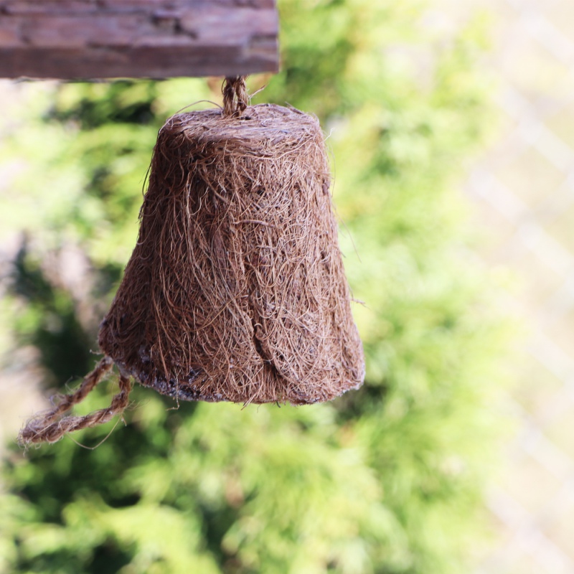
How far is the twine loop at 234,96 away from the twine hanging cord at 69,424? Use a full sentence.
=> The twine hanging cord at 69,424 lies at a distance from the twine loop at 234,96 of about 0.115 meters.
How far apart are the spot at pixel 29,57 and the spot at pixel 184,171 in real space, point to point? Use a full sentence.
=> From the spot at pixel 29,57 to the spot at pixel 184,171 it is 0.068 meters.
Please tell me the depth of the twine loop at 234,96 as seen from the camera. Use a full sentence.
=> The twine loop at 234,96 sits 0.283 meters from the camera.
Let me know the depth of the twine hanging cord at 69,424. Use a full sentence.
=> The camera sees the twine hanging cord at 69,424 at a depth of 0.293 meters.
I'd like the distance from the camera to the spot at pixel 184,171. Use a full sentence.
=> The photo places the spot at pixel 184,171 at a depth of 0.274 meters.
